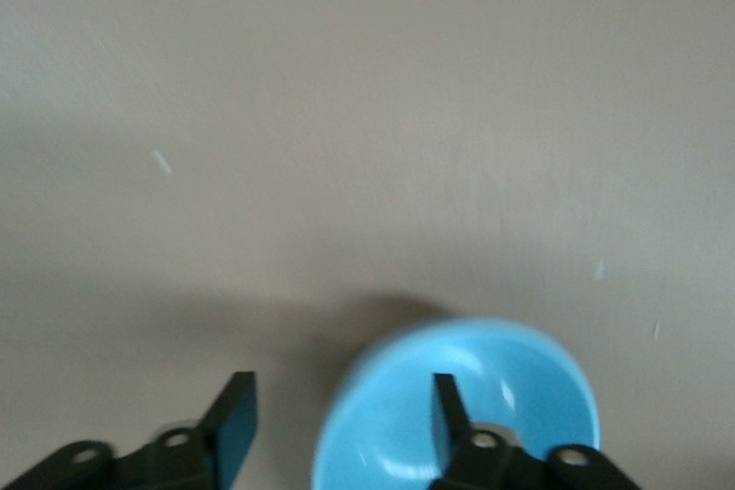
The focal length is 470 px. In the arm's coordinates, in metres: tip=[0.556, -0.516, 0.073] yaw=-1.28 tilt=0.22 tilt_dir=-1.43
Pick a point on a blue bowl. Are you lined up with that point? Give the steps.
Blue bowl: at (520, 382)
Spot straight below the gripper: (318, 342)
Gap right in the picture ≈ 0.099 m
Gap up in the picture ≈ -0.023 m
Picture right, in the arm's axes = (cos(yaw), sin(yaw)) = (cos(-1.28), sin(-1.28)) = (0.287, -0.958)
Picture up, in the arm's axes = (-sin(yaw), cos(yaw)) = (0.958, 0.287)
Move = gap right × picture right + gap up × picture up = 0.099 × (0.287, -0.958) + (-0.023) × (0.958, 0.287) = (0.006, -0.101) m
Target = tip + move = (0.556, -0.516) + (0.006, -0.101) = (0.562, -0.617) m
Distance to move = √(0.006² + (-0.101)²) = 0.101 m
Lined up (within 0.02 m)? 0.101 ≥ 0.02, so no
